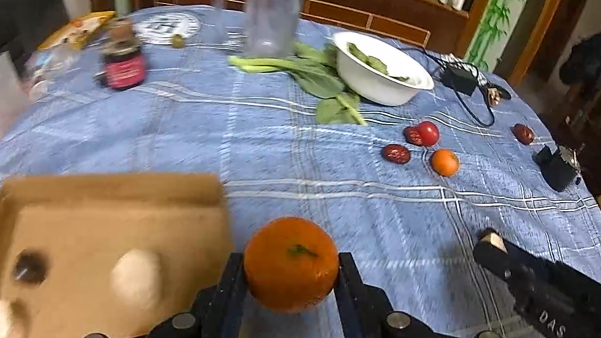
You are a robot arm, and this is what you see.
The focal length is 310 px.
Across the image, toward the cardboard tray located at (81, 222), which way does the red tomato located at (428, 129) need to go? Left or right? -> left
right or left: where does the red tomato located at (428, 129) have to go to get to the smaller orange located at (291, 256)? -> left
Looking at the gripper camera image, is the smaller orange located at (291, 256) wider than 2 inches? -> nope
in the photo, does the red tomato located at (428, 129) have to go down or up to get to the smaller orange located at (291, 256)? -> down
